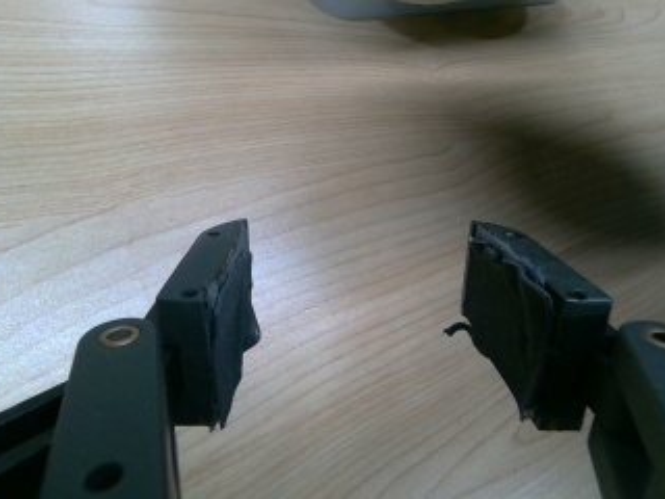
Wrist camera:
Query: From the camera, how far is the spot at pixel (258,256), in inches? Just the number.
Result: 6.4
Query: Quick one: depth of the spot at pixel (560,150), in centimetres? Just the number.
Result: 27.1
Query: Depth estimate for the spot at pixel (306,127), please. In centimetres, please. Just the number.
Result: 19.6
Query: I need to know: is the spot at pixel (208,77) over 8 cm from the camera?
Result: Yes
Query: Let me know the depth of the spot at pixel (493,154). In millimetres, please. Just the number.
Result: 244
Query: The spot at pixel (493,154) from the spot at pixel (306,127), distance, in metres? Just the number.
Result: 0.108
